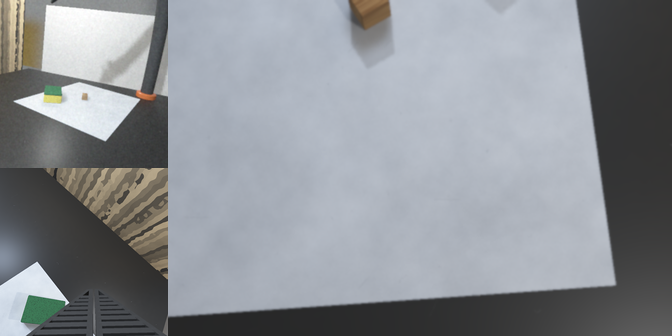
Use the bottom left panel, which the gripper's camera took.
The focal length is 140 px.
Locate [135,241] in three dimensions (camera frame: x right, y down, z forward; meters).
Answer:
(0.214, -0.046, 0.591)

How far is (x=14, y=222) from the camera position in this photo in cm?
42.5

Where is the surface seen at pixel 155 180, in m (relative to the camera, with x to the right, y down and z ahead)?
(0.195, -0.194, 0.378)

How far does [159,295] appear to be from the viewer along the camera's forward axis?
1.750ft

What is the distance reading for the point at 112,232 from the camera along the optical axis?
541 millimetres

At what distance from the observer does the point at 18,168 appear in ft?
1.576

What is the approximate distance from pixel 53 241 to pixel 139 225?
31.4 cm

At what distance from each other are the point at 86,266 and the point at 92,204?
266 mm

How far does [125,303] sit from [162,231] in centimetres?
27.5

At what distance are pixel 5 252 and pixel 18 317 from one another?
0.168 meters

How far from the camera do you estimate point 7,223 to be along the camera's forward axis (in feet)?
1.369

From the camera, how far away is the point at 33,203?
0.463 m

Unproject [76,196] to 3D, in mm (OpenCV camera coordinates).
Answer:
(-30, -230, 595)

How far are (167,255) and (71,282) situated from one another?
39.0cm

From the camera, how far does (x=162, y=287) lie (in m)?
0.551

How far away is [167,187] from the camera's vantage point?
0.375m

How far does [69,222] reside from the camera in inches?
19.23
